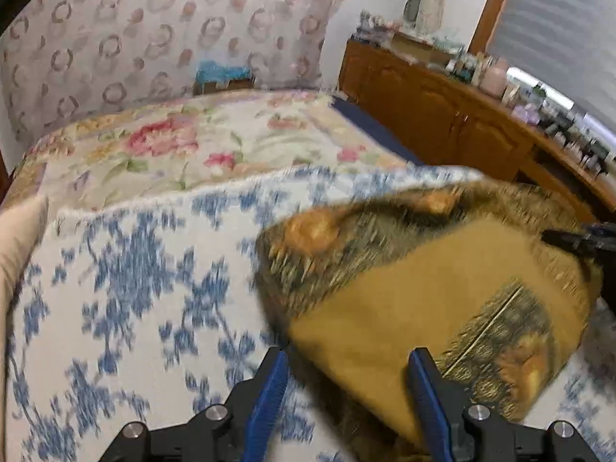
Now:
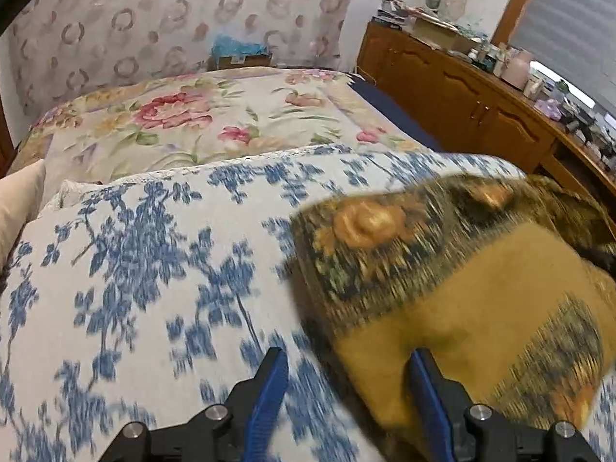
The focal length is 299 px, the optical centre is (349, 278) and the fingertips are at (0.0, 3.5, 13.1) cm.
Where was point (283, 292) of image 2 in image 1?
[253, 301]
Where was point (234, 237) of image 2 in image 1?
[213, 257]
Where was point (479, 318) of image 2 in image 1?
[422, 309]
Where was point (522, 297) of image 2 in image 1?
[468, 290]
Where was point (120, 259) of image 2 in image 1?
[119, 278]
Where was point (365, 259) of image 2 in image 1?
[310, 259]
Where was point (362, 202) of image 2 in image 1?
[309, 216]
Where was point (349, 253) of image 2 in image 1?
[296, 255]
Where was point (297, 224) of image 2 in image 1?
[260, 240]
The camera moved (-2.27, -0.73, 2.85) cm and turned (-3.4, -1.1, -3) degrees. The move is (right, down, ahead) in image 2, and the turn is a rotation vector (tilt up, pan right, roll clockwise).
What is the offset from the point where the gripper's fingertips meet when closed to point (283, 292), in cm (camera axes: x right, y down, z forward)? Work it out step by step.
Same point in image 1: (253, 301)
Lens distortion: too large to triangulate
Depth: about 15.1 cm
Right of the camera = (x - centre x) * depth / focal length = (283 - 349) * 15.1 / 299 = -3.3 cm
Down from the camera = (y - centre y) * depth / focal length = (292 - 278) * 15.1 / 299 = 0.7 cm
From the fingertips = (right, down, depth) - fingertips = (-3.3, 0.7, 15.1) - (0.0, 3.5, 13.1) = (-3.3, -2.8, 2.0) cm
If I closed now, would that point be between the fingertips? no
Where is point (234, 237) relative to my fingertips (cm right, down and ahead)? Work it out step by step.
Same point in image 1: (213, 257)
Lens distortion: too large to triangulate
Depth: about 16.3 cm
Right of the camera: about -6.6 cm
Down from the camera: about -2.3 cm
From the fingertips = (right, down, depth) - fingertips = (-6.6, -2.3, 16.3) - (0.0, 3.5, 13.1) = (-6.6, -5.8, 3.2) cm
If I closed now, would that point be between the fingertips? no
